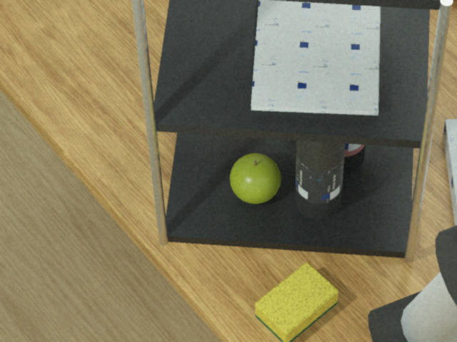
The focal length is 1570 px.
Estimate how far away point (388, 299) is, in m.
1.995
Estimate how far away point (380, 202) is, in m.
2.059
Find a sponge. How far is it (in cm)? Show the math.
Location: (296, 303)
Edge pixels: (267, 327), (325, 279)
Apparent size = √((325 - 267)² + (327 - 279)²) = 75 px
Real size ≈ 9.5 cm
Depth = focal length · real size / apparent size = 1570 · 9.5 / 75 = 198.9 cm
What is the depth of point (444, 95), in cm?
217.2
